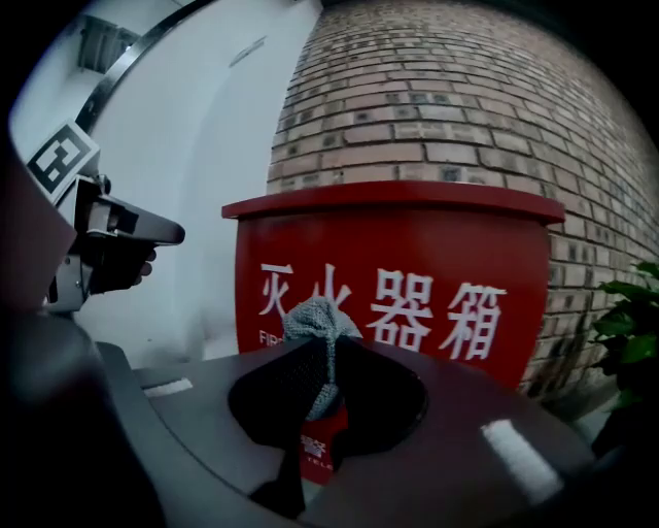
Q: Between the point at (x=387, y=296) and the point at (x=273, y=231), which is nearer the lens? Use a full sentence.
A: Checking the point at (x=273, y=231) against the point at (x=387, y=296), the one with less depth is the point at (x=387, y=296).
Q: depth of the point at (x=240, y=259) relative to the point at (x=300, y=193), how much more
Report lengths in m. Use a full sentence.
A: How much farther the point at (x=240, y=259) is than the point at (x=300, y=193) from the camera: 0.05 meters.
Q: Can you tell how far the point at (x=212, y=365) is from the camera? Report lengths in m. Use a full sentence.
A: Relative to the camera, the point at (x=212, y=365) sits at a depth of 0.05 meters.
Q: Measure the point at (x=467, y=197) to the point at (x=240, y=259), straight line. Report lengths in m. Use a full sentence.
A: The point at (x=467, y=197) and the point at (x=240, y=259) sit about 0.23 meters from each other.
Q: How far is the point at (x=467, y=197) from where the picture was taken? Report lengths in m. Use a full sentence.
A: In this image, the depth of the point at (x=467, y=197) is roughly 0.08 meters.
Q: How far into the scene is the point at (x=352, y=289), counting from the camera? Report lengths in m. Tell me briefly.
A: The point at (x=352, y=289) is at a depth of 0.12 meters.
